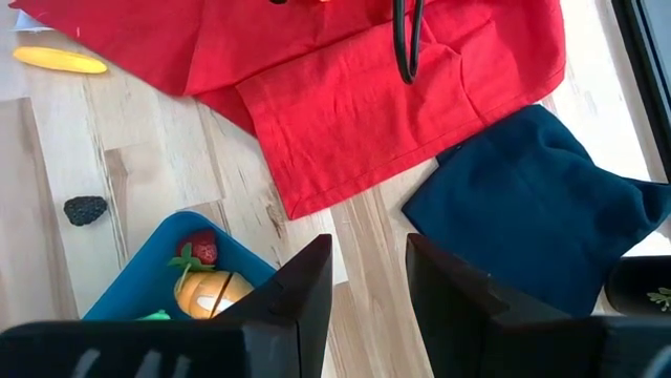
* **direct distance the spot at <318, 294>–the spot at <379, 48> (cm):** 29.6
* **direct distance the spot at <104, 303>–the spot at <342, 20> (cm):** 30.9
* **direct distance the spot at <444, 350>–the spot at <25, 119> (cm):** 35.6
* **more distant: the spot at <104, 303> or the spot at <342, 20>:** spot at <342, 20>
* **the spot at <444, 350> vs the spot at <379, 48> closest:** spot at <444, 350>
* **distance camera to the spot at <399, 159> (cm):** 33.5
